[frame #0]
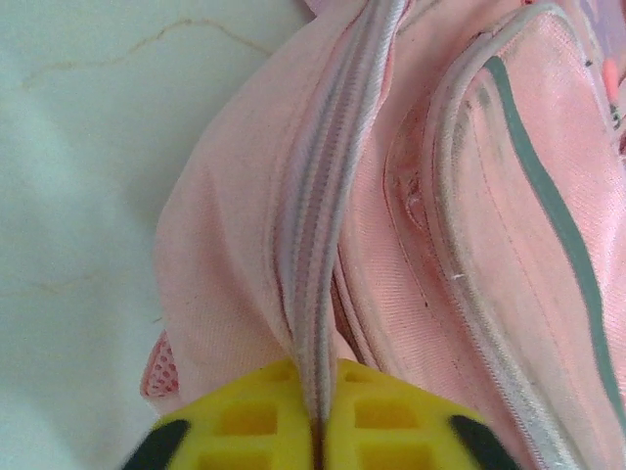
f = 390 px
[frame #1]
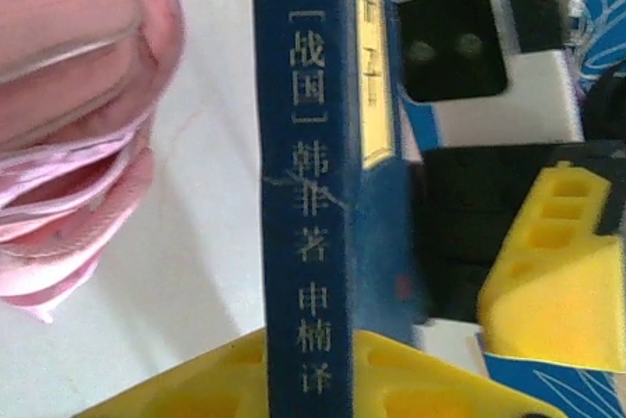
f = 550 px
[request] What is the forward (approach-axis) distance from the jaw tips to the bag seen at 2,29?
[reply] 216 millimeters from the fingertips.
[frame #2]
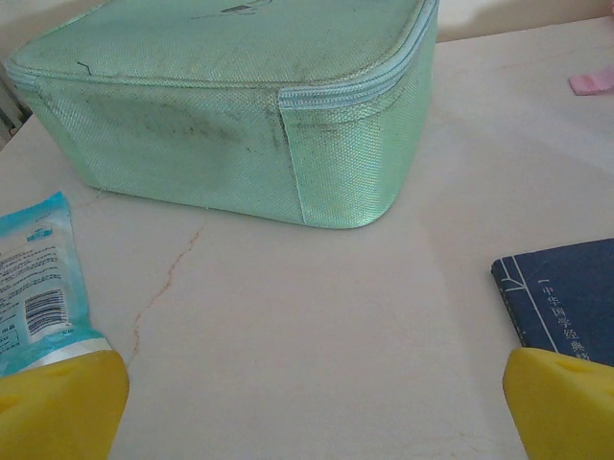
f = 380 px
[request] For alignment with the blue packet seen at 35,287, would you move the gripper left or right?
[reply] Pretty sure it's left.
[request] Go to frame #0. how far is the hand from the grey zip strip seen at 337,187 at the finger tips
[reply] About 50 millimeters straight-line.
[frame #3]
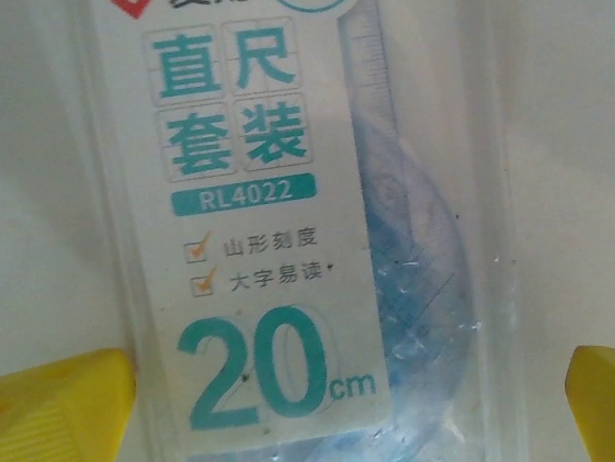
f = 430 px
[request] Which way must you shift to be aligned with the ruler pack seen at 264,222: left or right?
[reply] Looks like left.
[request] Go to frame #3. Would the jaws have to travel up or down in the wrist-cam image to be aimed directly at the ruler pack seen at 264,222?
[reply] Go up.
